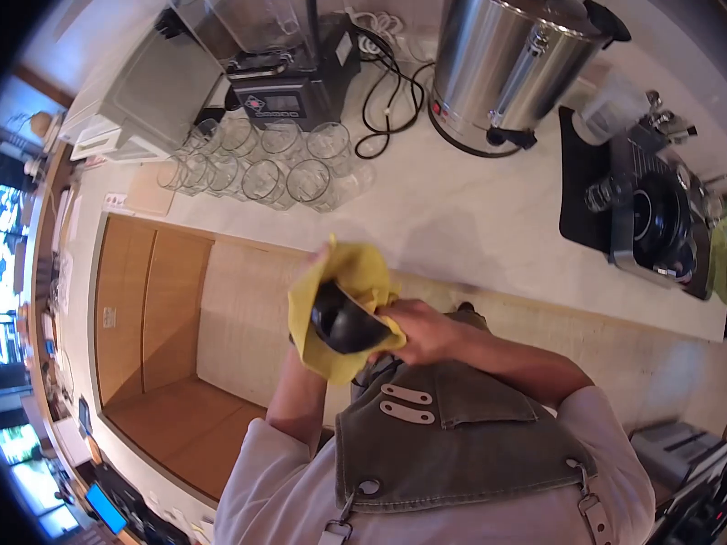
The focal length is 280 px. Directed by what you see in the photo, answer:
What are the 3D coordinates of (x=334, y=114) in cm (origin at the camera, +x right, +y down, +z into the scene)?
(-7.2, -35.1, 55.3)

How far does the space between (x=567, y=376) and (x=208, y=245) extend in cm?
180.6

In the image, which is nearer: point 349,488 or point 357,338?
point 349,488

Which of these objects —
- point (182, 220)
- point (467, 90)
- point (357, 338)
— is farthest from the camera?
point (182, 220)

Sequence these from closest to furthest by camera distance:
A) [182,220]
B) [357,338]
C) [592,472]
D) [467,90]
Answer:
[592,472], [357,338], [467,90], [182,220]

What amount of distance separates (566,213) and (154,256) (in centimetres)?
165.2

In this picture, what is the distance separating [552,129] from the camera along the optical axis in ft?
1.754

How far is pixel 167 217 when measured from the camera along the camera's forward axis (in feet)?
2.216

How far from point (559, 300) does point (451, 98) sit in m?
0.500

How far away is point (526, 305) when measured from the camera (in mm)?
1319

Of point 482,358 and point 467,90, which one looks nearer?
point 482,358

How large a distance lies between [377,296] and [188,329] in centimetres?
158.5

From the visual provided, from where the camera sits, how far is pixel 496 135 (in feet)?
1.226

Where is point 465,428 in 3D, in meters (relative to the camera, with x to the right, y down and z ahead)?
(0.104, 0.166, 0.248)

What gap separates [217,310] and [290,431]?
1546mm

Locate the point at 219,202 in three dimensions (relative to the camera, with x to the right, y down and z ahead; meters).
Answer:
(-0.371, -0.176, 0.631)

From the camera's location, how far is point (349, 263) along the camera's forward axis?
0.982 feet

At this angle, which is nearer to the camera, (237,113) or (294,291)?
(294,291)

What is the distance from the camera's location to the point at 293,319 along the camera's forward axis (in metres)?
0.276

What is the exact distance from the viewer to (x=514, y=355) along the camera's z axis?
327 mm

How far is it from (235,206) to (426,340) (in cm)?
55.4

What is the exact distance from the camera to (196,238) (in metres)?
1.373

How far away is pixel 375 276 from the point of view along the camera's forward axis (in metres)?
0.309
